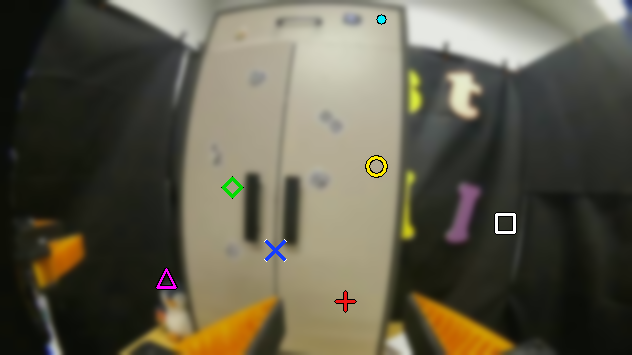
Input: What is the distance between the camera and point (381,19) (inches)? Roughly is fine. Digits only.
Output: 22
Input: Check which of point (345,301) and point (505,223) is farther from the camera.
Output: point (505,223)
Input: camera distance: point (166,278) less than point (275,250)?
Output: no
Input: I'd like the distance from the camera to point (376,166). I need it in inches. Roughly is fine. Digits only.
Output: 20
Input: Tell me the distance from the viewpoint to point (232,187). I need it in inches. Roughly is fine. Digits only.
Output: 22
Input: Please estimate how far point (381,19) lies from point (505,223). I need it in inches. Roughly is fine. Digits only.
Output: 42
